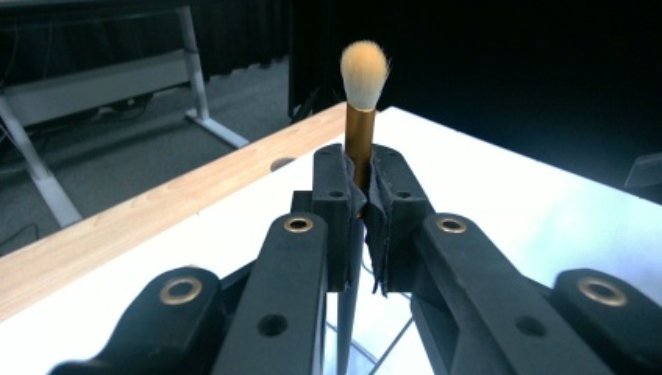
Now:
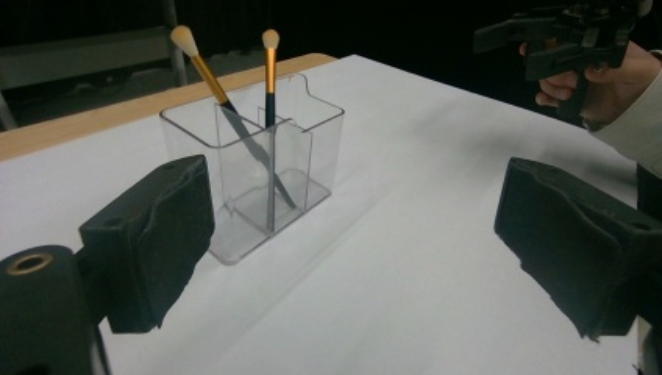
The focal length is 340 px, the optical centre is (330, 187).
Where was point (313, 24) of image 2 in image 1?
[336, 45]
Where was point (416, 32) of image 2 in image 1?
[452, 58]
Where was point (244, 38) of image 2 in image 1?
[264, 51]
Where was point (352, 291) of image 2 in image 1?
out of view
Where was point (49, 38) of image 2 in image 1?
[71, 67]
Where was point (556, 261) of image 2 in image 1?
on the gripper
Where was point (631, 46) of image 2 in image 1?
out of view
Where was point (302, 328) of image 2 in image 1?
out of view
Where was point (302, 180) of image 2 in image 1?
out of view
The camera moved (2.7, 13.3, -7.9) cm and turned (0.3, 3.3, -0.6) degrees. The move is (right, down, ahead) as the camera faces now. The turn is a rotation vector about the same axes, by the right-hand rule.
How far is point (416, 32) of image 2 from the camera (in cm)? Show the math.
In image 1: (452, 58)
Lens distortion: small
Without the rotation = (452, 58) rotated by (-0.3, -3.3, 0.6) degrees = (431, 64)
Parallax in y = 64 - 32 = 32 px
Pixels from centre = 64 - 187 = -123 px
Depth = (focal length * move down - pixels from centre * move ahead) / parallax = (340 * 13.3 - (-123) * (-7.9)) / 32 = (4522 - 971.7) / 32 = 3550.3 / 32 = 110.9 cm
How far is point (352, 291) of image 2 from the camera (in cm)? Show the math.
In image 1: out of view, so can't triangulate
Estimated depth ~ 24.2 cm
